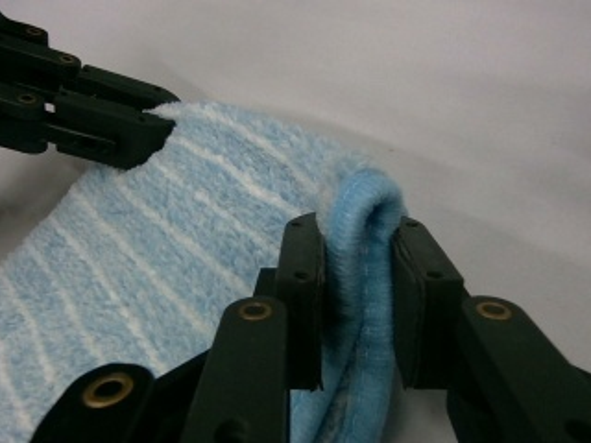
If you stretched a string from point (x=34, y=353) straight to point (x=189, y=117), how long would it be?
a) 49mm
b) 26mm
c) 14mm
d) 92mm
d) 92mm
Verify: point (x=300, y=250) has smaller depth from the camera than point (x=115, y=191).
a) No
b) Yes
b) Yes
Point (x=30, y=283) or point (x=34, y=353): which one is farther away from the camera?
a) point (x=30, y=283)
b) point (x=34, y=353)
a) point (x=30, y=283)
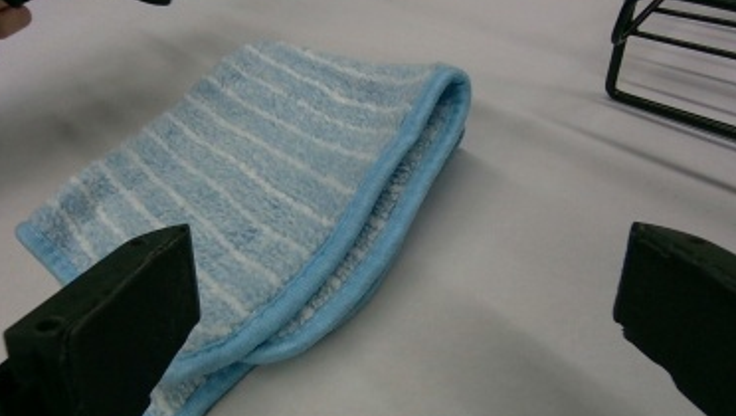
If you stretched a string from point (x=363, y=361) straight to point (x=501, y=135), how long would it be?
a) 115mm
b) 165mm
a) 115mm
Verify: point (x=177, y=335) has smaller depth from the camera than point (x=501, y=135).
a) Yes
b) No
a) Yes
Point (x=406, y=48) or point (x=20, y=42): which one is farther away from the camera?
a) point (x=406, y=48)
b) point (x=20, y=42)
b) point (x=20, y=42)
